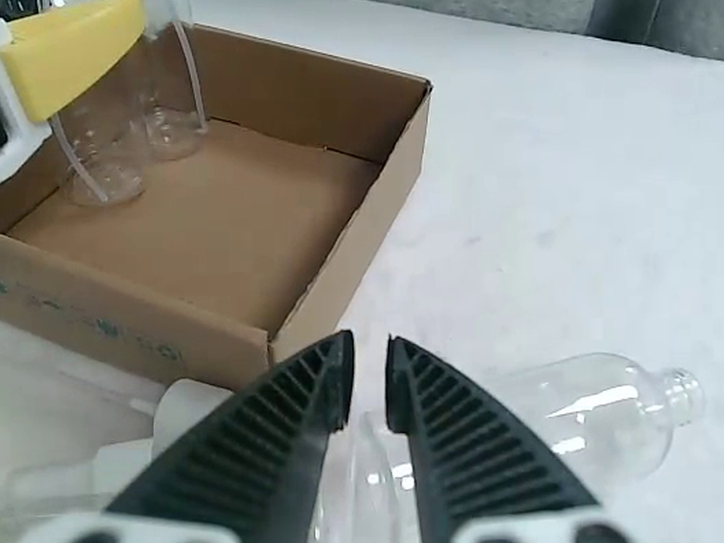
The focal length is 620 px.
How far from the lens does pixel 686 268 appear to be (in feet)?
0.904

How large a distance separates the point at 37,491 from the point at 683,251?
0.276 meters

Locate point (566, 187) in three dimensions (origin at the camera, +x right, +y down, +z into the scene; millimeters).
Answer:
(105, -43, 309)

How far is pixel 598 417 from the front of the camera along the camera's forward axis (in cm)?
22.5

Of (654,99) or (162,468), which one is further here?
(654,99)

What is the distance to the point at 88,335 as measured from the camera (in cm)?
22.1

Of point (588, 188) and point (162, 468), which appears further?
point (588, 188)

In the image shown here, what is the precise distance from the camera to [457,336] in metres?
0.248

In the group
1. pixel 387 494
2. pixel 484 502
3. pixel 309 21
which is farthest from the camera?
pixel 309 21

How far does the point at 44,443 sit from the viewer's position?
0.217 meters

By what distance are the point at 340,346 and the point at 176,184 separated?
196 mm

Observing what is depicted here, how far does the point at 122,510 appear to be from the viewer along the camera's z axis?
8.1 cm

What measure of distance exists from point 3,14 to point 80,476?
162 millimetres

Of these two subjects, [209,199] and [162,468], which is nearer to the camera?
[162,468]

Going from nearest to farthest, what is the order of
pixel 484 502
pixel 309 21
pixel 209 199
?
1. pixel 484 502
2. pixel 209 199
3. pixel 309 21

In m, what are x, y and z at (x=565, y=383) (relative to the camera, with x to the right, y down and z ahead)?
(0.078, 0.043, 0.234)

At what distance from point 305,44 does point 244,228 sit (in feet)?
0.550

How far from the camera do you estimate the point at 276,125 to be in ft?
1.050

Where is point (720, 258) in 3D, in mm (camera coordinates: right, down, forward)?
(167, -6, 280)

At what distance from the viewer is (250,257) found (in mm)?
272

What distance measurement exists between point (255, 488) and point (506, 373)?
16.4cm

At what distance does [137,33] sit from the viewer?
0.222 meters

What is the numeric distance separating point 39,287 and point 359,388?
0.371ft
